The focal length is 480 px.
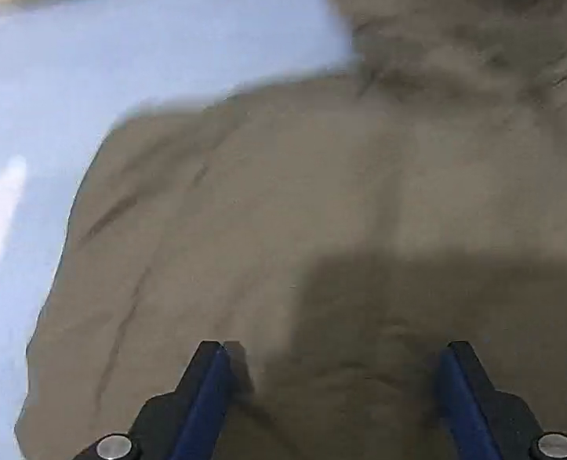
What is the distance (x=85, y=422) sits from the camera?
134 millimetres

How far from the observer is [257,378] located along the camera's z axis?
5.13 inches

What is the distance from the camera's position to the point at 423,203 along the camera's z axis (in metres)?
0.17

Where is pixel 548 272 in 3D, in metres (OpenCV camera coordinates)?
(0.090, 0.015, 0.147)

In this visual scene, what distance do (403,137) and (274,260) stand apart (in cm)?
8.0

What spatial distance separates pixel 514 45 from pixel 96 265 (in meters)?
0.33

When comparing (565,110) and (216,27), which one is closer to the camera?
(565,110)

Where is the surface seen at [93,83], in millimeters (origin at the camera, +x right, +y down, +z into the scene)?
(-144, -108, 332)

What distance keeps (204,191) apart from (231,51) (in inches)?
8.21

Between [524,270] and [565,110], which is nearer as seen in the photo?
[524,270]

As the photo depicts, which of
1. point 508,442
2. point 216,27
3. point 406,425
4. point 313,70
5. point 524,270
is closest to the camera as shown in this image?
point 508,442

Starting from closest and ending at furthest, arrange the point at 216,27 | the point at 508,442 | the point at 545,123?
the point at 508,442, the point at 545,123, the point at 216,27

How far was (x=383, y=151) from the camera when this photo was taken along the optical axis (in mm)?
187

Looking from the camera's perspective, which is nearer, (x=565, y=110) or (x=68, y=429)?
(x=68, y=429)

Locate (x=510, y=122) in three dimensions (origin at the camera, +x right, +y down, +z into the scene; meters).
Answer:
(0.130, -0.063, 0.252)

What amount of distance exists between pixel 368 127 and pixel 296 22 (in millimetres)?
223

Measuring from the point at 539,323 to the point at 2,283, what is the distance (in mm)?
252

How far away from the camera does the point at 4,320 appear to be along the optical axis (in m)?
0.22

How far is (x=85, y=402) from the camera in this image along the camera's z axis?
0.14m

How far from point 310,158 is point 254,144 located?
0.086 ft

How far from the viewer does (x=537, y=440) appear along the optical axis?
0.07 metres

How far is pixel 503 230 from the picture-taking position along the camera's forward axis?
15.9 centimetres

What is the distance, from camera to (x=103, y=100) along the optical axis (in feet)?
1.05
